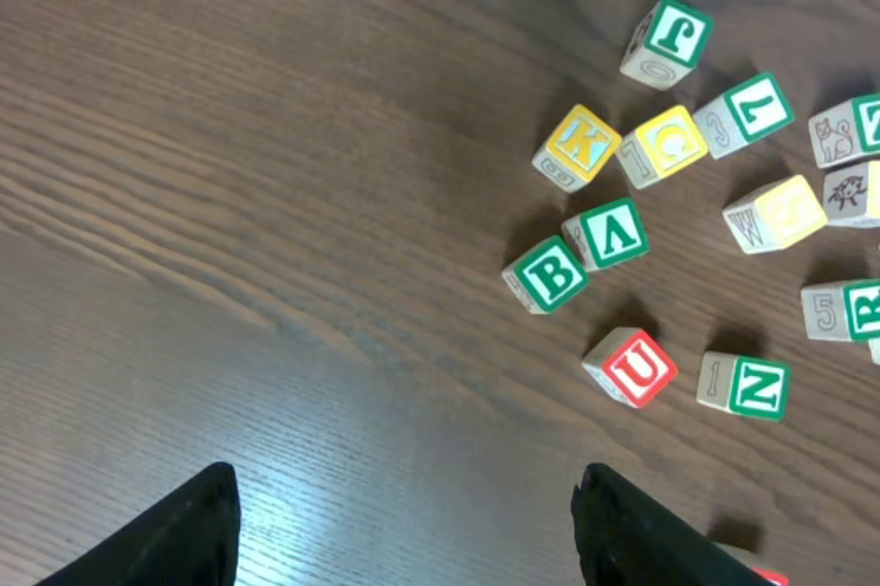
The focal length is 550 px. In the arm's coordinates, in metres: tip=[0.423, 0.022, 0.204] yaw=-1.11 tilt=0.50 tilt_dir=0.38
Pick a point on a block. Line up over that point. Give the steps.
Block: pixel (748, 111)
Spot straight below the gripper: (385, 379)
Gap right in the image ≈ 0.186 m
Gap up in the image ≈ 0.143 m
Image right, in the arm's axes = (cos(yaw), sin(yaw)) = (cos(-1.11), sin(-1.11)) = (0.445, -0.896)
Image up, in the arm's axes = (-sin(yaw), cos(yaw)) = (0.896, 0.445)
Move = gap right × image right + gap up × image up = 0.186 × (0.445, -0.896) + 0.143 × (0.896, 0.445) = (0.211, -0.103) m
New position = tip + move = (0.423, 0.022) + (0.211, -0.103) = (0.634, -0.081) m
Length of the move = √(0.211² + (-0.103)²) = 0.235 m
Lined up already (within 0.02 m)? 0.235 ≥ 0.02, so no
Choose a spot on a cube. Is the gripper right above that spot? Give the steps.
Cube: pixel (778, 215)
Spot straight below the gripper: (385, 379)
Gap right in the image ≈ 0.203 m
Gap up in the image ≈ 0.089 m
Image right, in the arm's axes = (cos(yaw), sin(yaw)) = (cos(-1.11), sin(-1.11)) = (0.445, -0.896)
Image up, in the arm's axes = (-sin(yaw), cos(yaw)) = (0.896, 0.445)
Move = gap right × image right + gap up × image up = 0.203 × (0.445, -0.896) + 0.089 × (0.896, 0.445) = (0.170, -0.142) m
New position = tip + move = (0.423, 0.022) + (0.170, -0.142) = (0.593, -0.120) m
Length of the move = √(0.170² + (-0.142)²) = 0.222 m
Lined up (within 0.02 m)? 0.222 ≥ 0.02, so no
